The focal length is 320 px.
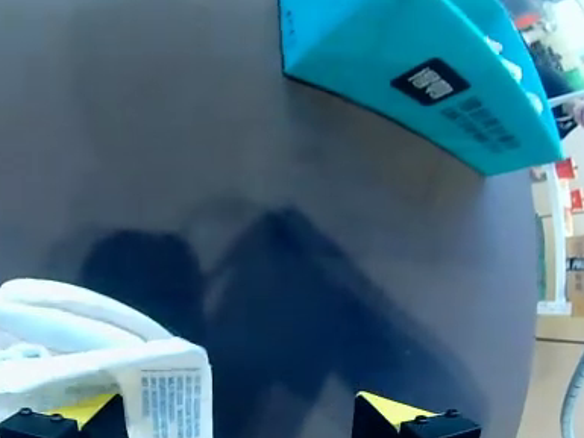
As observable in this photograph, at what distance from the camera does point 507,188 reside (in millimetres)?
480

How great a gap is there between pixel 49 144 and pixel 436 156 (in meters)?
0.371

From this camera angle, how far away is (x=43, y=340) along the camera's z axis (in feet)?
0.321

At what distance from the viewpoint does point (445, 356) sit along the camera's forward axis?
30.9cm

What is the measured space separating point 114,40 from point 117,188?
4.71 inches

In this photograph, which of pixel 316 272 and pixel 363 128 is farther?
pixel 363 128

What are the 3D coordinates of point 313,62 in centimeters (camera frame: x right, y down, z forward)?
(2.1, -12.4, 23.2)

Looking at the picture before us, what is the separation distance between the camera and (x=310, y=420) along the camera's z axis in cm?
20.8

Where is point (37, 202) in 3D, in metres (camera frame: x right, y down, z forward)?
(-0.143, -0.017, 0.141)

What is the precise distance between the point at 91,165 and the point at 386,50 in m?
0.216

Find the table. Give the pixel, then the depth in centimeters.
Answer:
(191, 135), 19.9 centimeters

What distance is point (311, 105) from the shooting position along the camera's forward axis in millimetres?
257

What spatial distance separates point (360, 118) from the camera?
286 millimetres

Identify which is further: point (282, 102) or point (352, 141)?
point (352, 141)

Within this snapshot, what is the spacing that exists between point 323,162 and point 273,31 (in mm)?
133

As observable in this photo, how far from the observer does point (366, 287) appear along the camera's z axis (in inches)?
10.00

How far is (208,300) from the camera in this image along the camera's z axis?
0.185m

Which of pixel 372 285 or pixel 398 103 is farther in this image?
pixel 398 103
